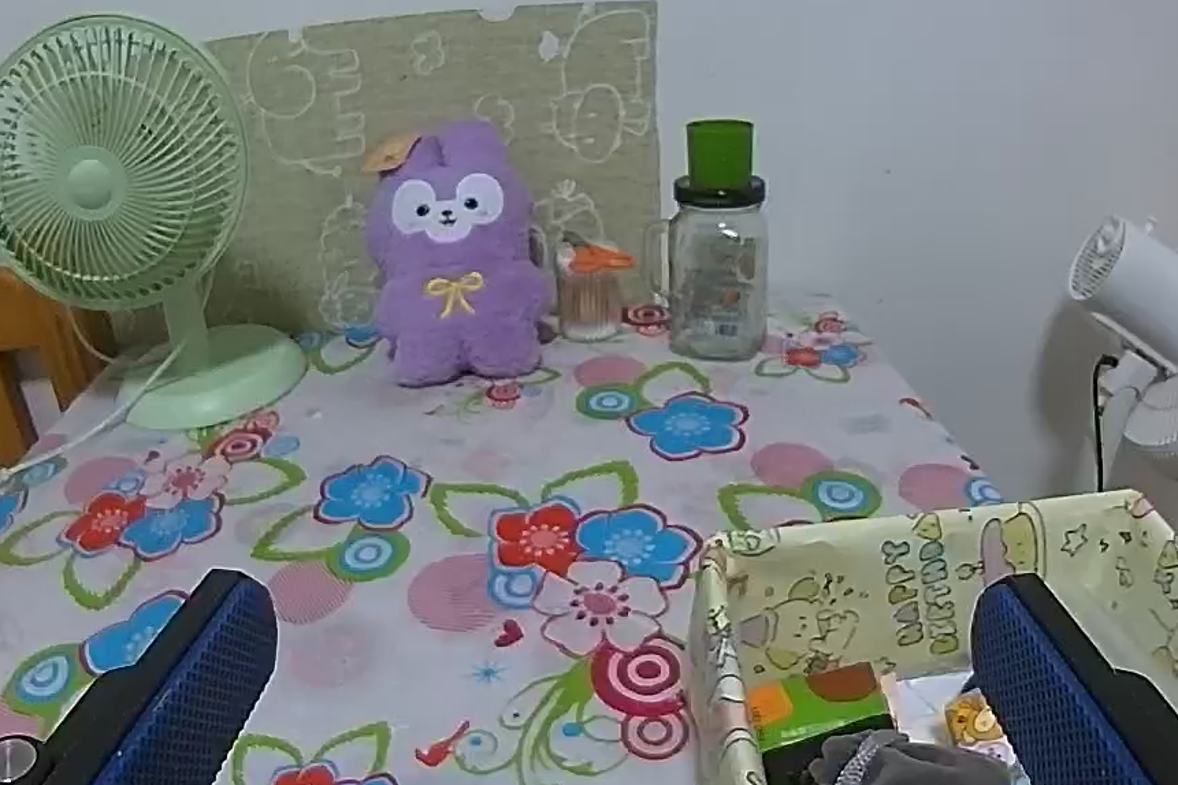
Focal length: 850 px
In this photo, which way must the purple plush toy travel vertically to reach the pale yellow paper-covered box near <851, 590>: up or down?
A. down
B. up
A. down
The green fan: which way does the purple plush toy have to move to get there, right or left?
A. right
B. left
B. left
From the camera's view, to reach the pale yellow paper-covered box near <851, 590>, which way must the green fan travel horizontally?
A. right
B. left
A. right
Given a 90 millimeters finger opening, is the purple plush toy narrow enough?
A. No
B. Yes
A. No
In image coordinates, must the green fan move up or down to reach the pale yellow paper-covered box near <851, 590>?
A. down
B. up
A. down
In terms of distance from the camera, is the pale yellow paper-covered box near <851, 590> closer or farther than the purple plush toy?
A. farther
B. closer
B. closer
